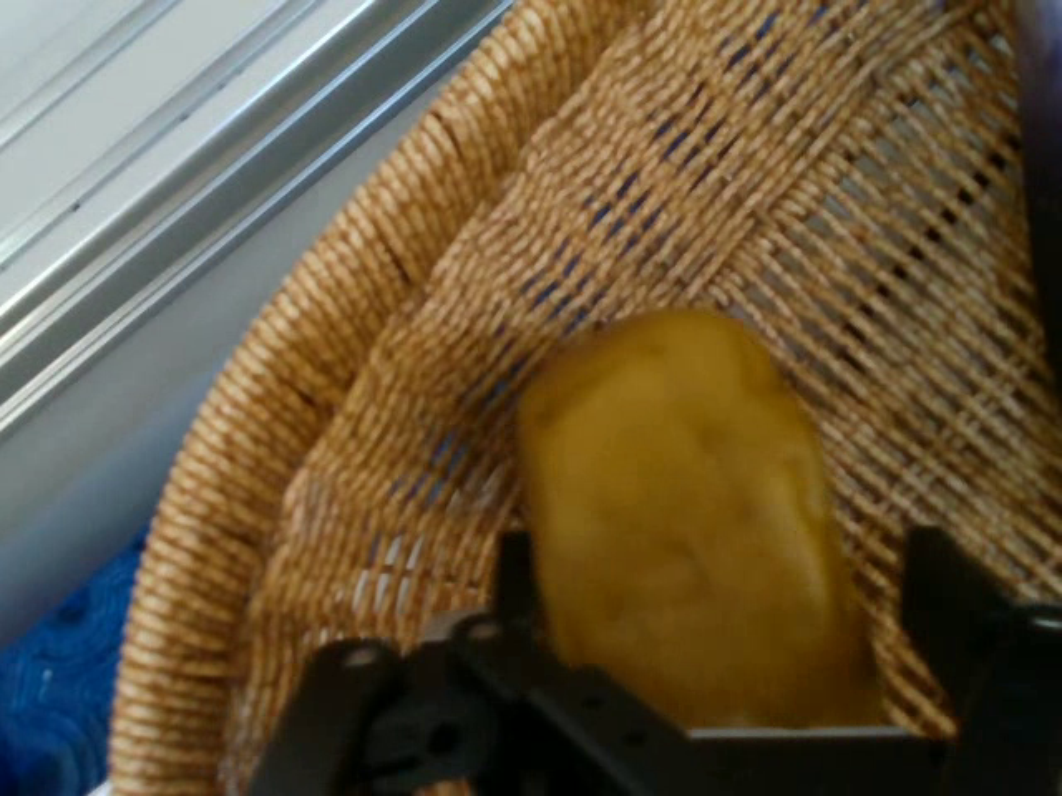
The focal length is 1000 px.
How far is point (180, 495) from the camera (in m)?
0.160
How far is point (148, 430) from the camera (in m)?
0.351
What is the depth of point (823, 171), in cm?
21.7
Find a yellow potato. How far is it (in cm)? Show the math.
Position in the image: (689, 514)
Endpoints: (535, 573), (830, 502)
Size in the image = √((830 - 535)² + (573 - 502)²) = 303 px
Actual size ≈ 4.9 cm
Distance = focal length · actual size / size in the image = 1000 · 4.9 / 303 = 16.2 cm
